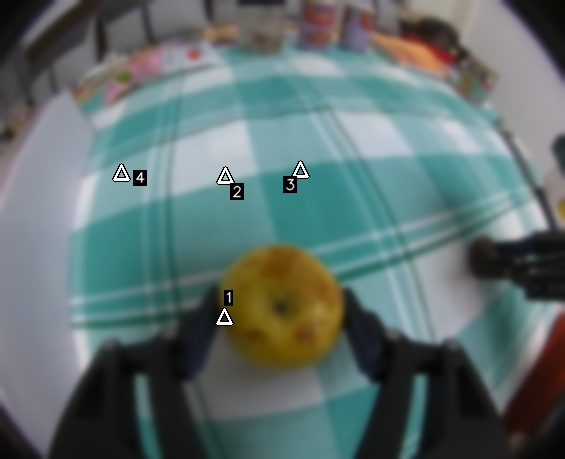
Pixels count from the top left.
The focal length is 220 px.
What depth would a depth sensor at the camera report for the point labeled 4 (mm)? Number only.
180
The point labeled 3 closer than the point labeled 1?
No.
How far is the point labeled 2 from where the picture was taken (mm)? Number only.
176
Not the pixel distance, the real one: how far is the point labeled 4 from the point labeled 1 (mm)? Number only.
195
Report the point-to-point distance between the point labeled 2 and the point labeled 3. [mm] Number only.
64
